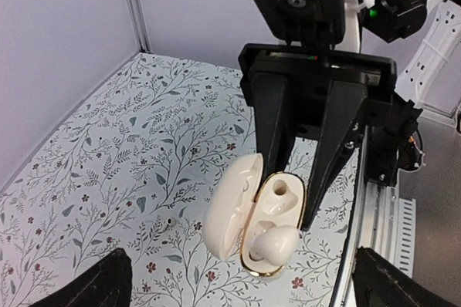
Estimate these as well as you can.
In the plane at right angles to the fingers, the tool must move to align with the cream gold-rimmed plastic charging case at (239, 209) by one millimetre to the left and twelve millimetres up.
With respect to the gripper tips, the lateral displacement of the cream earbud at (273, 246) is eleven millimetres to the right.
Viewed through the wrist-mounted camera, the cream earbud at (273, 246) is displaced vertically from the gripper's boresight by eleven millimetres up.
In the pointing direction, the distance still to close between the jaws and the cream gold-rimmed plastic charging case at (239, 209) is twenty-one millimetres.
